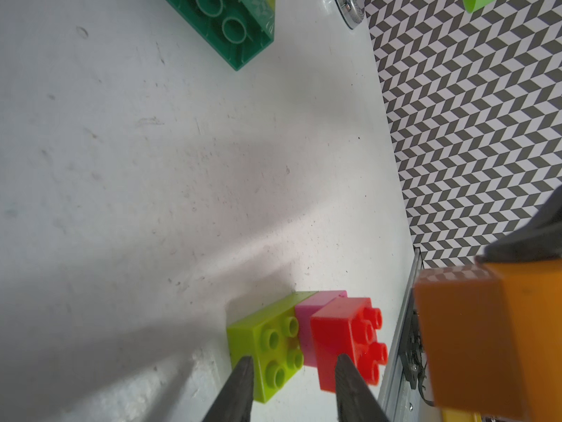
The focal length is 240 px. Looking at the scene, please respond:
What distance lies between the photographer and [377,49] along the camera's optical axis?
0.628 meters

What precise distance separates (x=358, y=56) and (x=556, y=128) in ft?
1.433

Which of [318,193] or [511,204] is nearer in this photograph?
[318,193]

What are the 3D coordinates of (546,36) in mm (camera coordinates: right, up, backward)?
(514, 319, -471)

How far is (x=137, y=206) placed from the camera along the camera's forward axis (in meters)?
0.088

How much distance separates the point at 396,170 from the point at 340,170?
362mm

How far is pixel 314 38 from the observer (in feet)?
0.905

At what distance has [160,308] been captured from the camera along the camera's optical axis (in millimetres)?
89

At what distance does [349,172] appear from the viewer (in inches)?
11.61

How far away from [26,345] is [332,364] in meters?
0.102

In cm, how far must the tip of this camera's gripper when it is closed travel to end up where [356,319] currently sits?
3.6

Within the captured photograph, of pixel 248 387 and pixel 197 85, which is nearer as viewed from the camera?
pixel 248 387

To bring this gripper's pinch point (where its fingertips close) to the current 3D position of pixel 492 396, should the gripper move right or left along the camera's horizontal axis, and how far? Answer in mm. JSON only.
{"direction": "right", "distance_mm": 53}

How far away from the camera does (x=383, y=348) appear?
0.111 metres

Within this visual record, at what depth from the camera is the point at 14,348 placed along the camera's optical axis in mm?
59

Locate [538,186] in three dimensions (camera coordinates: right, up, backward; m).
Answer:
(0.569, 0.053, -0.515)

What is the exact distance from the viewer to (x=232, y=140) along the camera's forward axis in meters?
0.136

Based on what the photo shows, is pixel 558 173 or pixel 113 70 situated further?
pixel 558 173

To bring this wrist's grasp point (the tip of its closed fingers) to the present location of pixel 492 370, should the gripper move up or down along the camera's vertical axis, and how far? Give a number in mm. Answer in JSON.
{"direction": "up", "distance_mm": 19}

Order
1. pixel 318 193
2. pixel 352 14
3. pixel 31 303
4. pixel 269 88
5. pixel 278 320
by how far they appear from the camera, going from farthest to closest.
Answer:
pixel 352 14, pixel 318 193, pixel 269 88, pixel 278 320, pixel 31 303

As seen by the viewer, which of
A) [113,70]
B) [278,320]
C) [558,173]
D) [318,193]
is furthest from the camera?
[558,173]

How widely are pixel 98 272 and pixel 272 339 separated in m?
0.075

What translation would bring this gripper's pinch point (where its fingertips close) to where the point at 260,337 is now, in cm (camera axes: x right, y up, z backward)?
(-1.1, 0.3, -1.0)

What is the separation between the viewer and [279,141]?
0.582ft

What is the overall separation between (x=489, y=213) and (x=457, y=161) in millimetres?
143

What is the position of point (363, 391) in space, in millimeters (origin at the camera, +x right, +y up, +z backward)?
(25, -51, -67)
